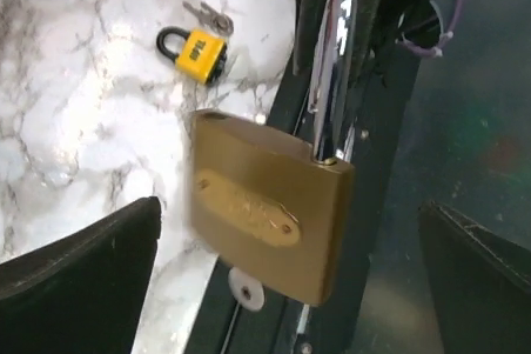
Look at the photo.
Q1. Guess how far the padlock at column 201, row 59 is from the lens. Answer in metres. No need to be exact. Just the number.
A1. 0.45

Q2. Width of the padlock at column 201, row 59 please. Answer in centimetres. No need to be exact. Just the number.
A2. 4

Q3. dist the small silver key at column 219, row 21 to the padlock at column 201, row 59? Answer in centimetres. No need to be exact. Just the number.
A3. 7

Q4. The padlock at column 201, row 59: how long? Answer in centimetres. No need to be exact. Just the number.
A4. 7

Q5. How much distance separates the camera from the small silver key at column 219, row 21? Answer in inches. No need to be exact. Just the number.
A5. 19

